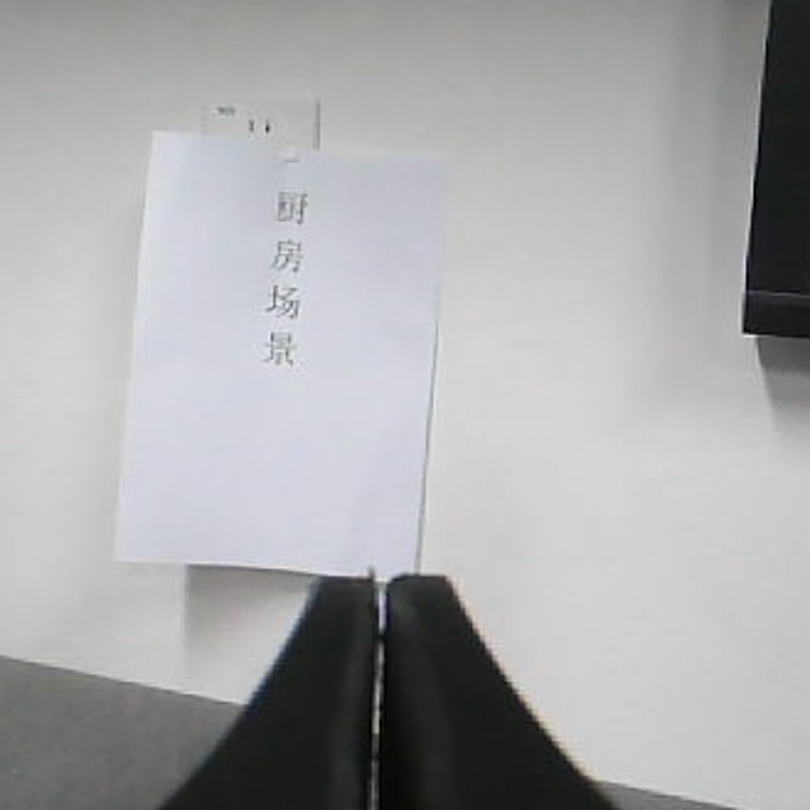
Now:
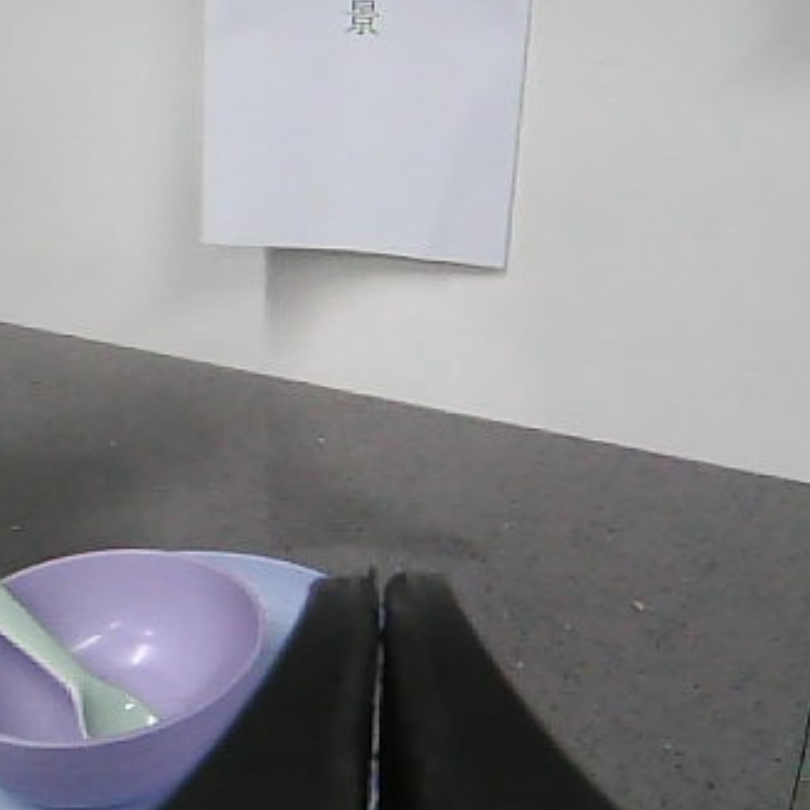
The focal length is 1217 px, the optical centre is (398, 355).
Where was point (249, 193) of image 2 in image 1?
[169, 512]
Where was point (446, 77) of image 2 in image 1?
[359, 404]
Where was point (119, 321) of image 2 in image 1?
[31, 638]
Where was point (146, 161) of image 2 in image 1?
[68, 478]
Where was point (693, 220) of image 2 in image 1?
[594, 540]
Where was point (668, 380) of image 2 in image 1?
[579, 698]
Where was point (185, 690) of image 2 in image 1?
out of view
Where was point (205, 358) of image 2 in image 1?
[117, 676]
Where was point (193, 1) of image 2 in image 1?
[122, 331]
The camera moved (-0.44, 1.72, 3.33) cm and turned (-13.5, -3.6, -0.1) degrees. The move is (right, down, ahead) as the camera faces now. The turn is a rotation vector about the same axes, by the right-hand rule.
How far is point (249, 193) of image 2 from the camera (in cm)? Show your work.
Same point in image 1: (169, 512)
Lens distortion: small
Corrected for the turn = (169, 512) rotated by (13.5, 3.6, 0.1) degrees = (248, 223)
Shift in y = 223 - 193 = 30 px
Pixels from centre = 223 - 355 = -132 px
Depth = (focal length * move down - pixels from centre * move ahead) / shift = (1217 * 1.72 - (-132) * 3.33) / 30 = (2093.24 - (-439.56)) / 30 = 2532.8 / 30 = 84.4 cm
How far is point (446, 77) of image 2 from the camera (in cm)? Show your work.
Same point in image 1: (359, 404)
Lens distortion: small
Corrected for the turn = (359, 404) rotated by (13.5, 3.6, 0.1) degrees = (436, 114)
Shift in y = 114 - 77 = 37 px
Pixels from centre = 114 - 355 = -241 px
Depth = (focal length * move down - pixels from centre * move ahead) / shift = (1217 * 1.72 - (-241) * 3.33) / 37 = (2093.24 - (-802.53)) / 37 = 2895.77 / 37 = 78.3 cm
